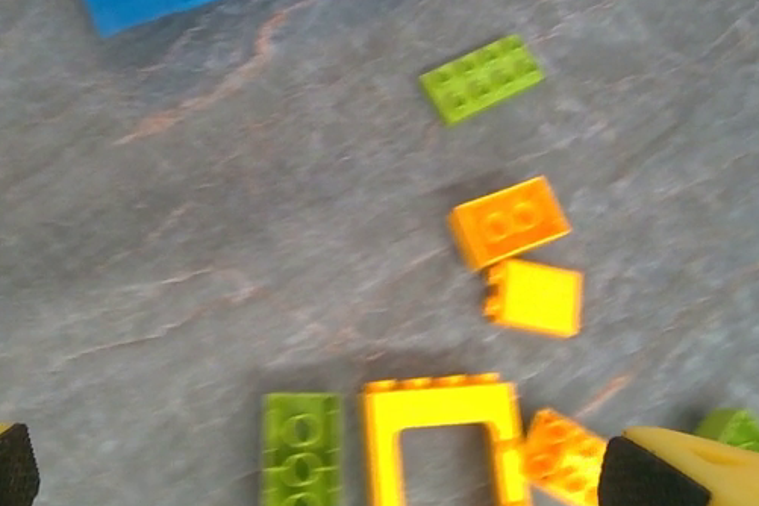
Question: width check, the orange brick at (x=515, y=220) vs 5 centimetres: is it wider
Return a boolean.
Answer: False

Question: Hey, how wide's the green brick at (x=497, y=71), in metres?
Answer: Approx. 0.031 metres.

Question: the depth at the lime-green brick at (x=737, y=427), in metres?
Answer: Approx. 0.277 metres.

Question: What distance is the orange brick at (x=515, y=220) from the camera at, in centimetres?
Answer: Approx. 29.6 centimetres.

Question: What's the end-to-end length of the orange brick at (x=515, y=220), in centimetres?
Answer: Approx. 5.3 centimetres.

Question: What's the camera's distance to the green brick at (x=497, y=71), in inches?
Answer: Approx. 13.0 inches.

